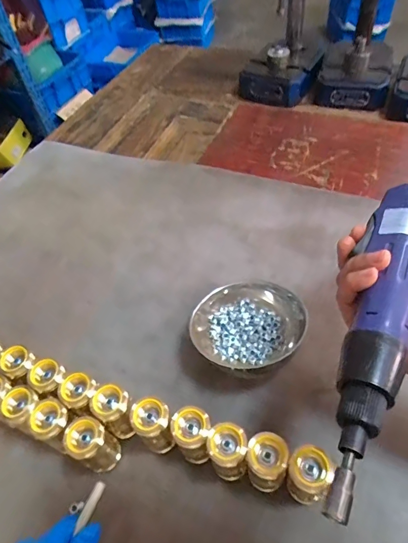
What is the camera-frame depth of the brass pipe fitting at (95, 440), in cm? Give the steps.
Edges: (66, 427), (118, 461)
Actual span across the view: about 5.3 cm
Apparent span = sqrt((118 - 66)^2 + (461 - 427)^2) = 62 px
Focal length: about 390 px
Distance = focal length * actual span / apparent span = 390 * 5.3 / 62 = 33.3 cm
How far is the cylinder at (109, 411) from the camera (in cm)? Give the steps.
Edges: (115, 385), (116, 437)
Actual span across the view: about 4.7 cm
Apparent span = sqrt((116 - 115)^2 + (437 - 385)^2) = 52 px
Distance = focal length * actual span / apparent span = 390 * 4.7 / 52 = 35.2 cm
